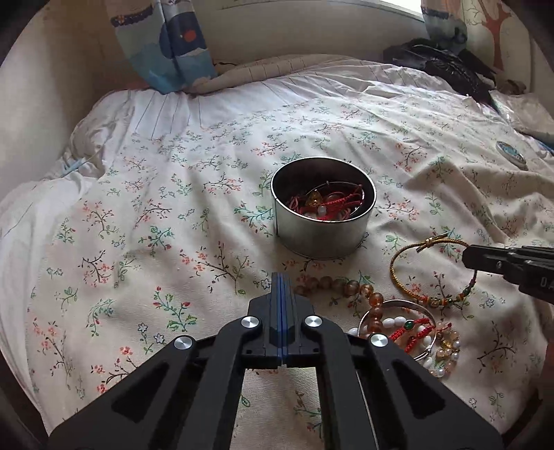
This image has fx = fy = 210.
dist the surface at [447, 178] to the surface at [185, 132]	52.2 cm
the surface at [353, 284] to the surface at [139, 162] straight line	47.1 cm
the surface at [353, 284] z distance from camera	16.6 cm
the surface at [262, 136] z-depth	36.3 cm
